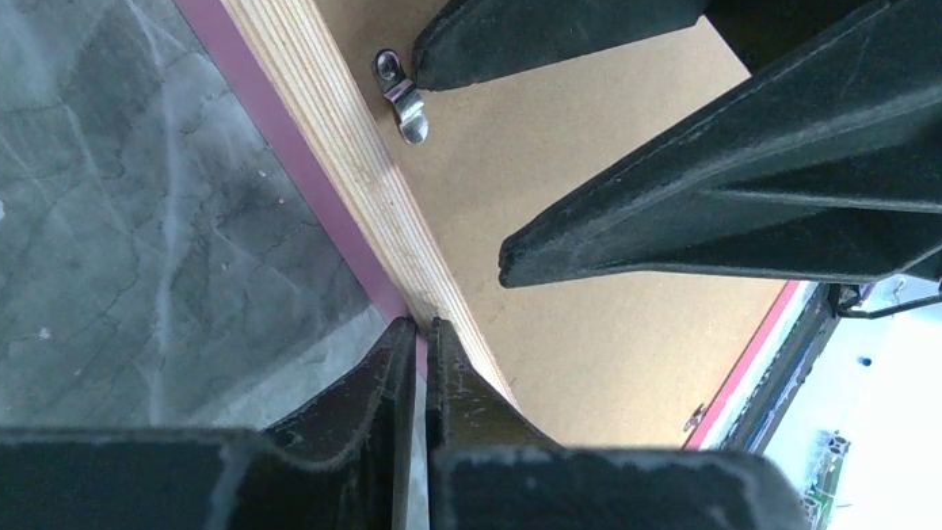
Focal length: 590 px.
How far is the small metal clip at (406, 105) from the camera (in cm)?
13.8
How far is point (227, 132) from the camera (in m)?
0.119
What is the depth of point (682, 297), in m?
0.279
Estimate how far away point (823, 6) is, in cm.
12.0
